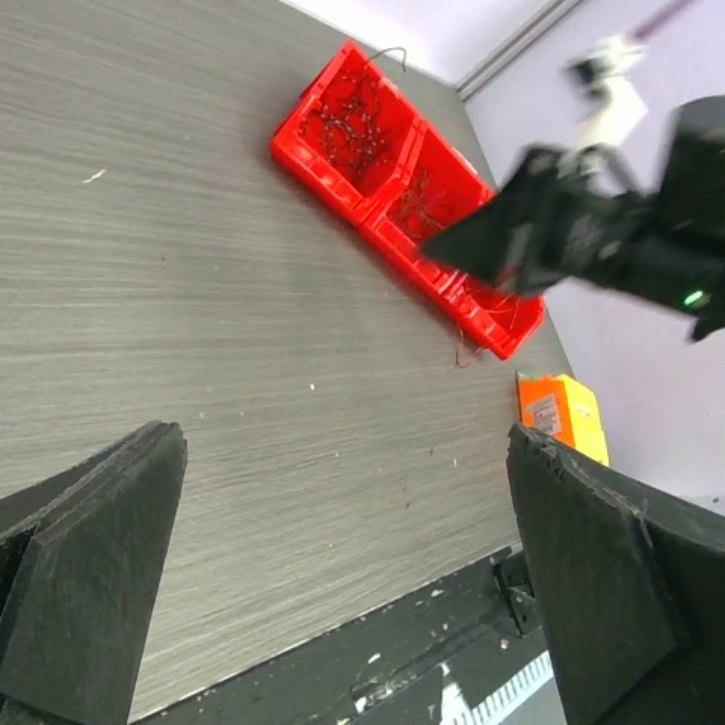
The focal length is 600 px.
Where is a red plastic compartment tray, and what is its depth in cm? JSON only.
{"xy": [348, 142], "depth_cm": 69.2}
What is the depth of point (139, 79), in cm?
52.3
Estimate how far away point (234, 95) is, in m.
0.60
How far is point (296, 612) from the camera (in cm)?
42.2
